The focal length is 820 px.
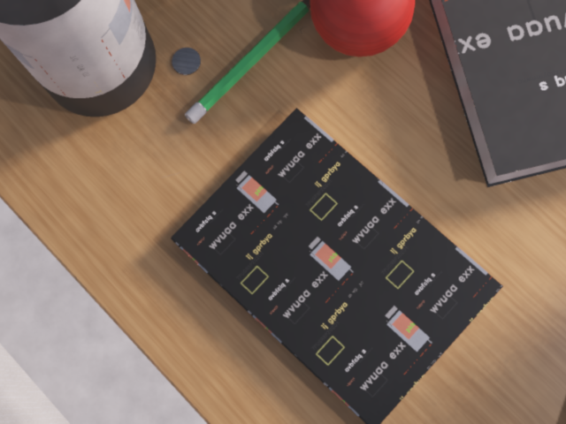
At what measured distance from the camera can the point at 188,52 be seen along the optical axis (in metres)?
0.612

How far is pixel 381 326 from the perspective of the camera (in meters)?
0.549

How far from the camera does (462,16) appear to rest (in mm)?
577

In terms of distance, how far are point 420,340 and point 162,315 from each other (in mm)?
179

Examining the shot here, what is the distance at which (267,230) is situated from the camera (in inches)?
22.30

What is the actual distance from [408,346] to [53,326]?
2.838 feet

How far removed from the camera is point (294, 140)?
58.0 centimetres

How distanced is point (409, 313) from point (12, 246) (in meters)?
0.924

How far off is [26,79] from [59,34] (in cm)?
15.7

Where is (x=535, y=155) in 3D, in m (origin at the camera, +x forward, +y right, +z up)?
(0.553, 0.170, 0.038)

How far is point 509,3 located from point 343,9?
122 mm

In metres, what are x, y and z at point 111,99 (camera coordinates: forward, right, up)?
(0.581, -0.122, 0.081)

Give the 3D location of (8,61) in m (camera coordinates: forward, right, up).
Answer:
(0.619, -0.210, 0.115)

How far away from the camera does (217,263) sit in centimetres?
56.3

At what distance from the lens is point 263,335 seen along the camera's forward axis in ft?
1.855

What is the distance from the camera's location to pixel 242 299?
557 mm

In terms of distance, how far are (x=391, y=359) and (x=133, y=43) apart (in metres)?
0.273

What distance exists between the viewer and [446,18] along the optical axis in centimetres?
58.6
